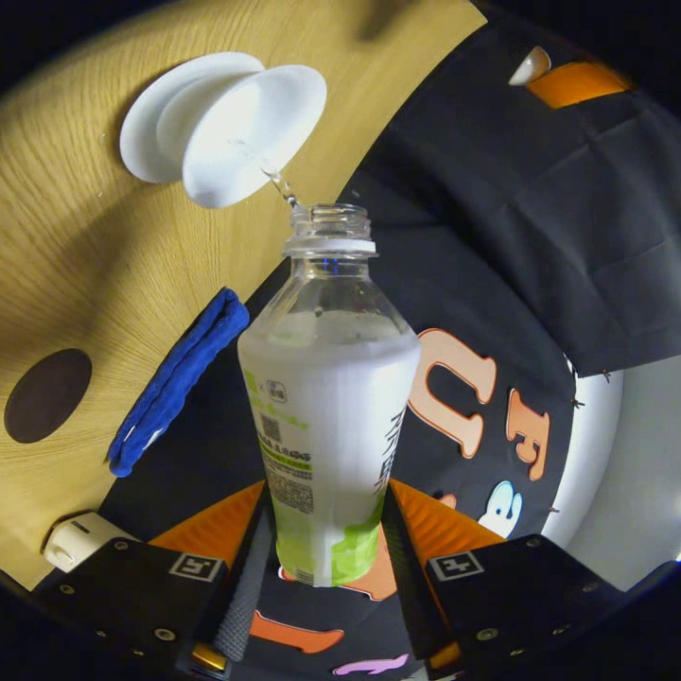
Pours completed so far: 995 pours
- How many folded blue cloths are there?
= There is one folded blue cloth.
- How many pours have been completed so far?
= So far, 995 pours have been completed.
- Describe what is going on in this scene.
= A gripper is holding an open plastic bottle with a white and green label, and clear liquid is running from its mouth toward a white dish on a wooden surface. A folded blue cloth lies nearby, and beside the wood there is a black covering with colourful letter shapes on it.
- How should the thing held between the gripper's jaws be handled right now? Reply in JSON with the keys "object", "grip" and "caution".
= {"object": "open plastic bottle", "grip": "hold the body firmly but without squeezing it", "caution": "tilt it slowly, since it has no cap and liquid can spill"}
- What does the bottle at (329, 407) measure across in inches? Number only.
= 2.0
